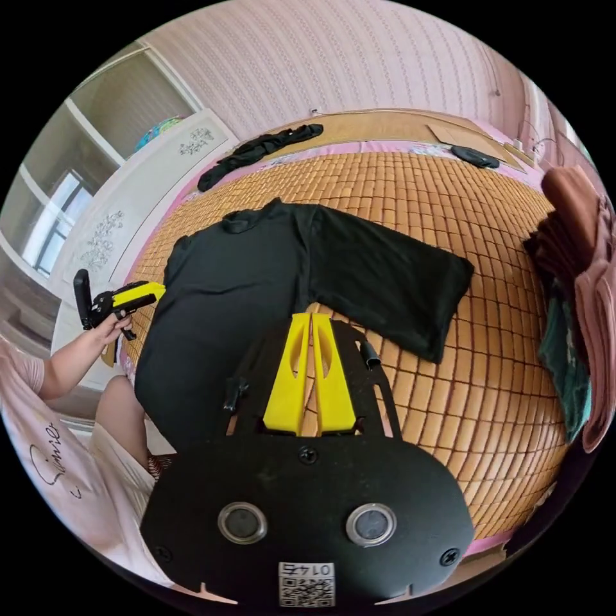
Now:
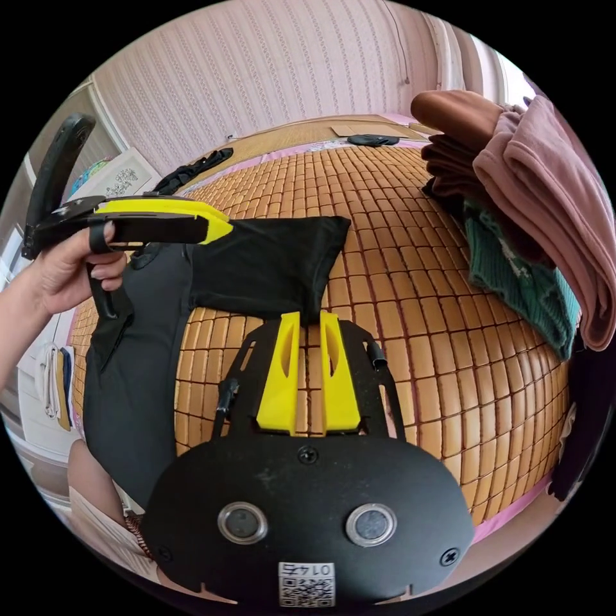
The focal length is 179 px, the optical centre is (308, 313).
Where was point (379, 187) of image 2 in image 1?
[488, 225]
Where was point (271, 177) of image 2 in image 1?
[379, 174]
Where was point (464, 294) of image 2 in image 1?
[530, 364]
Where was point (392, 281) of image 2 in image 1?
[487, 335]
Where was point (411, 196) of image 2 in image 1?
[514, 247]
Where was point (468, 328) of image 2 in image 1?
[522, 392]
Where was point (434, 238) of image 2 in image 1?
[524, 300]
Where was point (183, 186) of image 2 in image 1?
[269, 155]
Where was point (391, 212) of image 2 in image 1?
[496, 261]
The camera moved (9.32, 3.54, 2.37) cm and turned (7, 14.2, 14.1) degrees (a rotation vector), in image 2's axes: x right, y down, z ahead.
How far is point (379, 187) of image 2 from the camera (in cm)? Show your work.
Same point in image 1: (488, 225)
Lens distortion: too large to triangulate
Estimated depth: about 27.8 cm
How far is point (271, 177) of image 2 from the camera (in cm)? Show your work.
Same point in image 1: (379, 174)
Lens distortion: too large to triangulate
Estimated depth: about 37.5 cm
